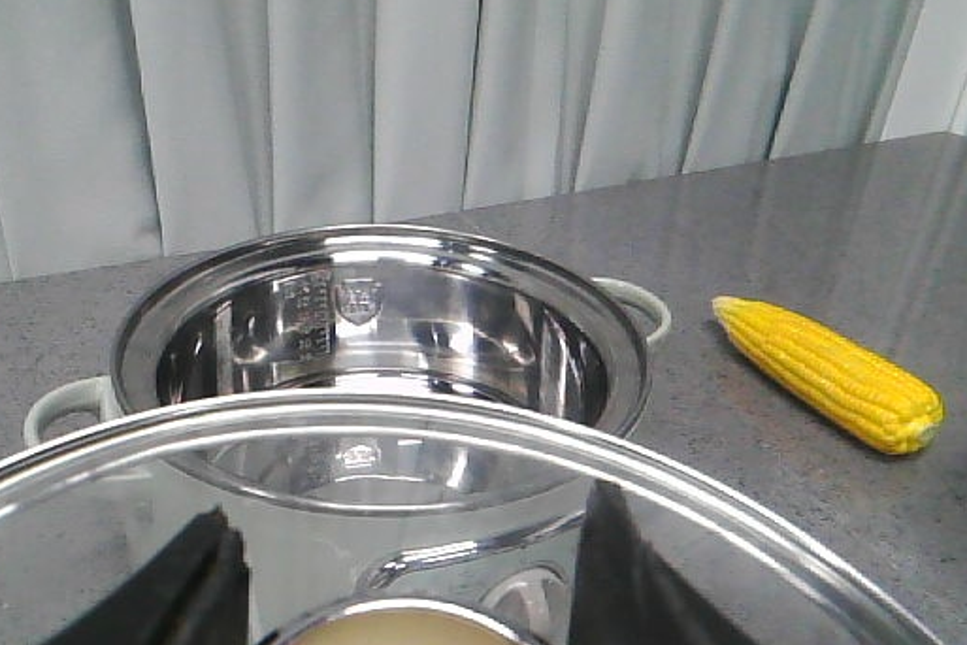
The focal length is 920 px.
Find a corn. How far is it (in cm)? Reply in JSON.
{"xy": [849, 383], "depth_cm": 58.0}
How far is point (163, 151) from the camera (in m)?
0.716
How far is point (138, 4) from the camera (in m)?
0.646
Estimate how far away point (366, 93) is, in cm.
78.9
